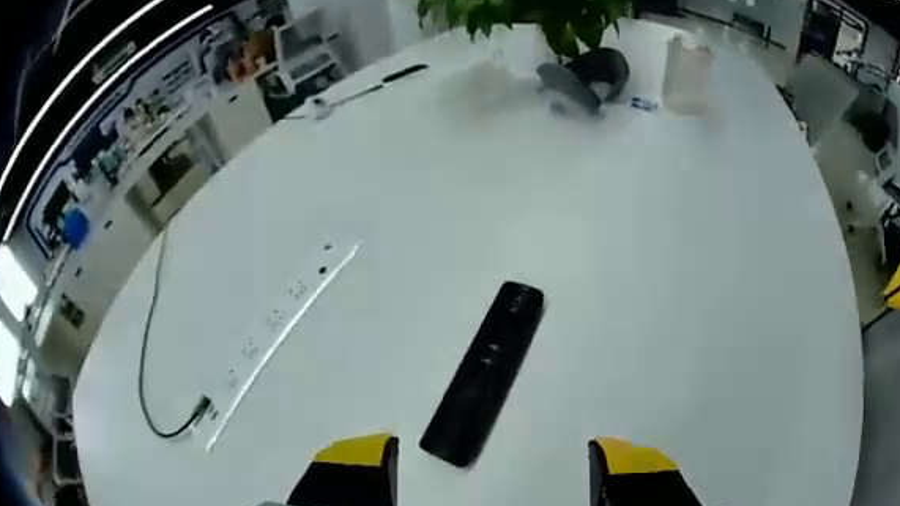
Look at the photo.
open gripper how much for the long black remote control? -> 40 mm
How much distance lies between the white table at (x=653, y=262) and the white power strip at (x=284, y=328), point to point? -> 368 mm
